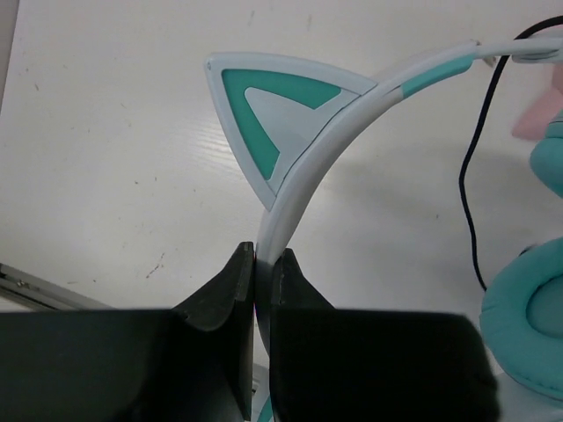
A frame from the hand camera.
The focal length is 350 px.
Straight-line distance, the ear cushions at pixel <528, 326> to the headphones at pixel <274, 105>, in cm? 15.3 cm
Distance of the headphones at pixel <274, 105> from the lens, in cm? 11.0 cm
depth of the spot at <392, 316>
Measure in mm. 34 mm
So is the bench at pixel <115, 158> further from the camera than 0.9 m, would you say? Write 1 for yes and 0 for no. 0
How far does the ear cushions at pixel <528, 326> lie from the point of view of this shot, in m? 0.158 m
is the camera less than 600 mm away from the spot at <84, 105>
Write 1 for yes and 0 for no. 1
